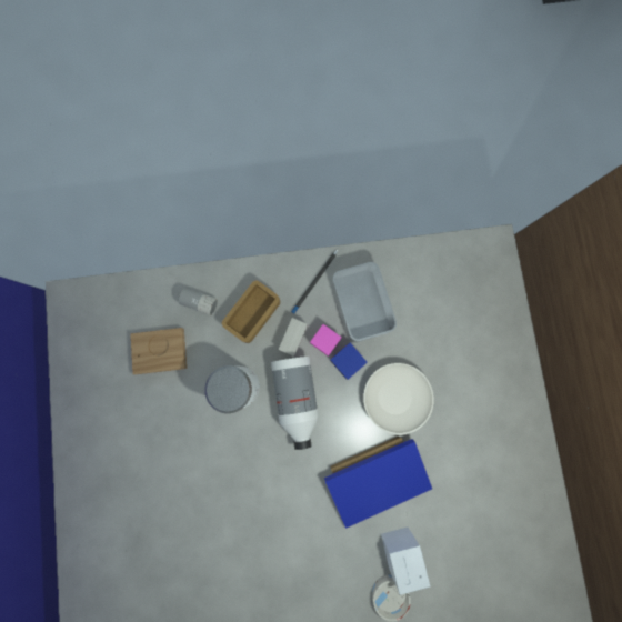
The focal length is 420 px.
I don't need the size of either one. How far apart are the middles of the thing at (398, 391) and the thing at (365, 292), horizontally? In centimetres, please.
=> Around 18 centimetres.
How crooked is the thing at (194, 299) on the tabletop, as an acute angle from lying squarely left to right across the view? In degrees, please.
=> Around 20 deg.
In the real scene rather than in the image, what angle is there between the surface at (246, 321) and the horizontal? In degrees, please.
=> Around 0 deg.
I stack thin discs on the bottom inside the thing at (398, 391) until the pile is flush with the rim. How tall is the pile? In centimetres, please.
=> Around 3 centimetres.
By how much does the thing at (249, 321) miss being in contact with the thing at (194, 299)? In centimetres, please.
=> Around 3 centimetres.
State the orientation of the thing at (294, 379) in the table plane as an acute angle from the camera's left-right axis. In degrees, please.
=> Around 81 deg.
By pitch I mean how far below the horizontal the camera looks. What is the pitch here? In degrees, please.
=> Around 82 deg.
